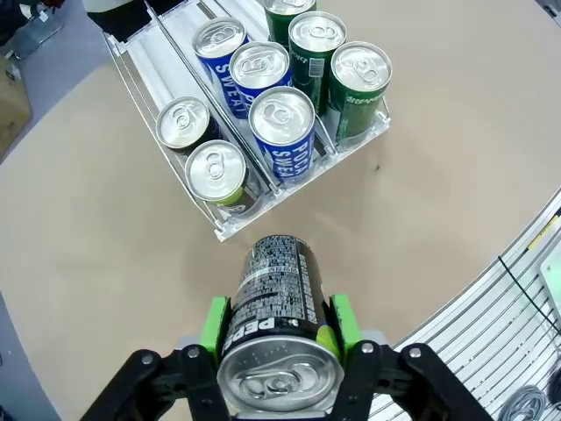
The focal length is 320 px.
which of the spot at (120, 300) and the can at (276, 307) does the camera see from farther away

The spot at (120, 300)

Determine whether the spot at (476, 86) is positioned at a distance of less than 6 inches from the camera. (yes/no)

No

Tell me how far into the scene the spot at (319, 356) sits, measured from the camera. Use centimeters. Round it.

10 centimeters

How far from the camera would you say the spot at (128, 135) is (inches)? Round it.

16 inches

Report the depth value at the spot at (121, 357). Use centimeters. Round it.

36 centimeters

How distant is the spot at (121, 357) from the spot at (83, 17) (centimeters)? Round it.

228 centimeters

